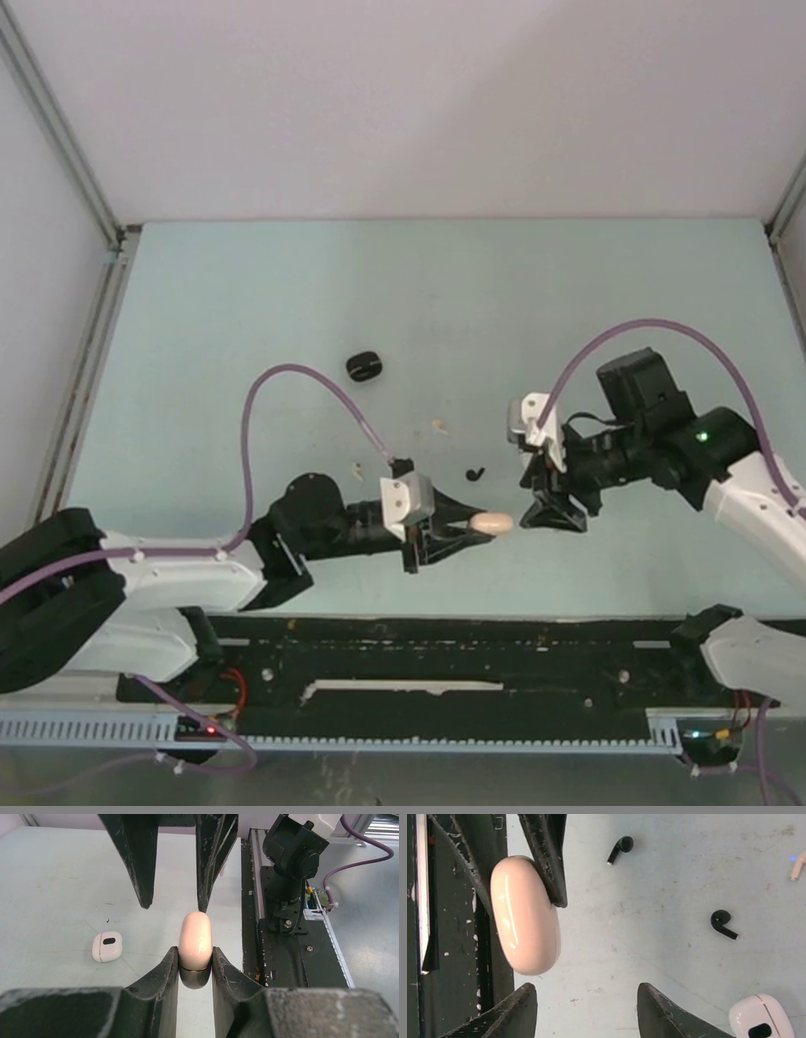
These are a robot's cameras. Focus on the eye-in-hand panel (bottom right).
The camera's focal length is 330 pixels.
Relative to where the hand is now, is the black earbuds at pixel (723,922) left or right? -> Right
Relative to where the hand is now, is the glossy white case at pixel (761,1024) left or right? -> Right
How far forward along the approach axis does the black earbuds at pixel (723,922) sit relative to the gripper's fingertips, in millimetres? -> ~122mm
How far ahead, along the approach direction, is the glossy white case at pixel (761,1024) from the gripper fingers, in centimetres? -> ~4.2cm
